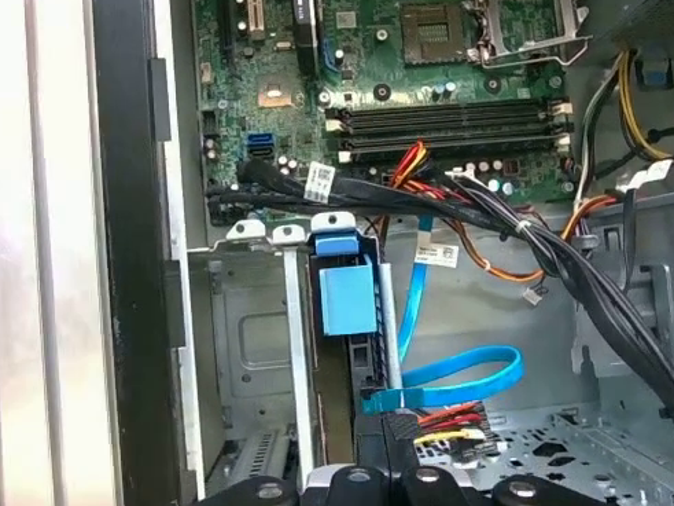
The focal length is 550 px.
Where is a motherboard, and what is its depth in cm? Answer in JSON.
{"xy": [371, 24], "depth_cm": 36.4}
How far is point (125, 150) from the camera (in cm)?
19.5
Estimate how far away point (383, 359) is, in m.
0.217
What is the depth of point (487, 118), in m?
0.356
